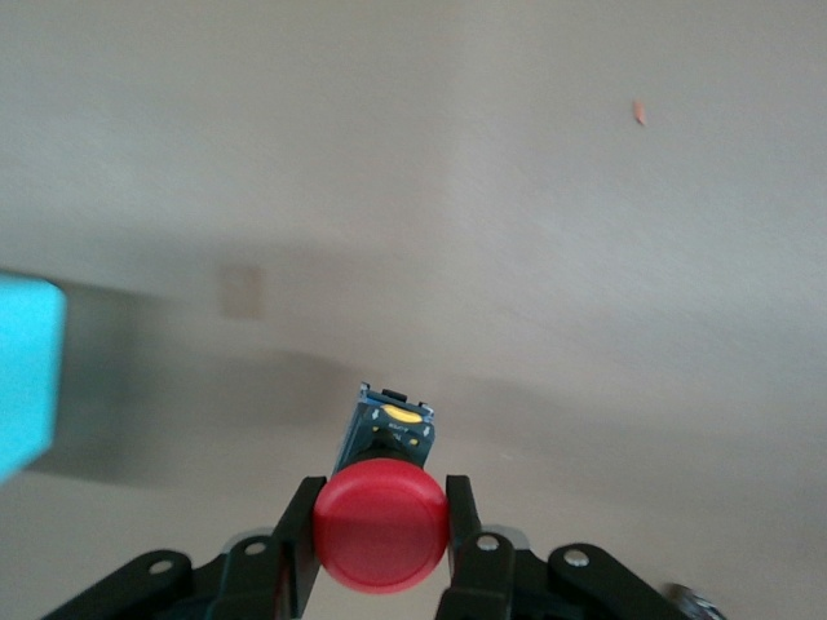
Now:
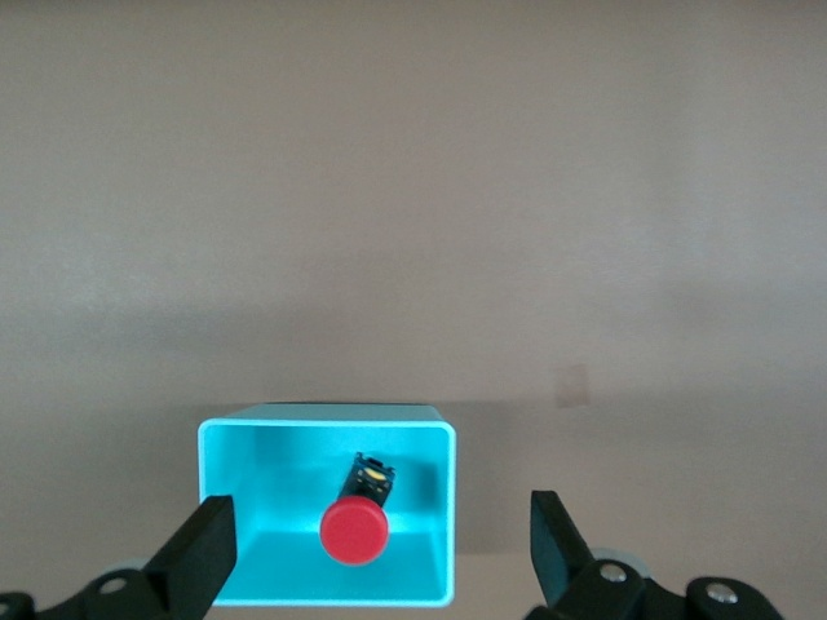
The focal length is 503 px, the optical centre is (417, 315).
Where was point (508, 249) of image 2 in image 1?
[182, 95]
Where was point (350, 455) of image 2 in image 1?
out of view
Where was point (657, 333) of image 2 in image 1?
[363, 242]
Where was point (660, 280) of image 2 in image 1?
[378, 174]
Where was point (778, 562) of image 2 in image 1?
hidden
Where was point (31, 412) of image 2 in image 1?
out of view
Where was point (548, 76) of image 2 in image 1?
out of view
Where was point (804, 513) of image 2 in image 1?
[512, 495]
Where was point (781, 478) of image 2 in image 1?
[492, 450]
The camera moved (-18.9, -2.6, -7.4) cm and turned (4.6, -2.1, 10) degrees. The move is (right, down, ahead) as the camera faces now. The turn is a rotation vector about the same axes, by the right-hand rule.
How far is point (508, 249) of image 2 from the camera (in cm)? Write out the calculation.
In image 1: (182, 95)
Lens distortion: small
Without the rotation = (182, 95) rotated by (-4.6, 2.1, -10) degrees = (181, 185)
Disparity in x = 181 - 508 = -327 px
Pixels from centre = 181 - 417 = -236 px
Depth = (focal length · move right - pixels from centre · move ahead) / disparity = (503 · (-18.9) - (-236) · (-7.4)) / (-327) = (-9506.7 - 1746.4) / (-327) = -11253.1 / (-327) = 34.4 cm
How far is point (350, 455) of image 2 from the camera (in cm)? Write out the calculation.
In image 1: out of view, so can't triangulate
Depth ≈ 34.7 cm
